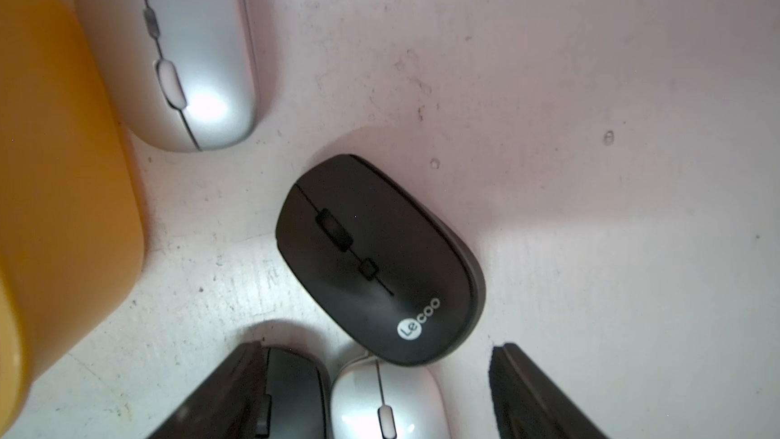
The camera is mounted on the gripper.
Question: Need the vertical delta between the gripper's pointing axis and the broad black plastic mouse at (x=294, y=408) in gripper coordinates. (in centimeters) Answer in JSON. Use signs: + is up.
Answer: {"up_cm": -6.0}

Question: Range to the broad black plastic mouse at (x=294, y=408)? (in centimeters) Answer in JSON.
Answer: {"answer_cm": 14.1}

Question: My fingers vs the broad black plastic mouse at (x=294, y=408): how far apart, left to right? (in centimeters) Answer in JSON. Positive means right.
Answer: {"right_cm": -4.2}

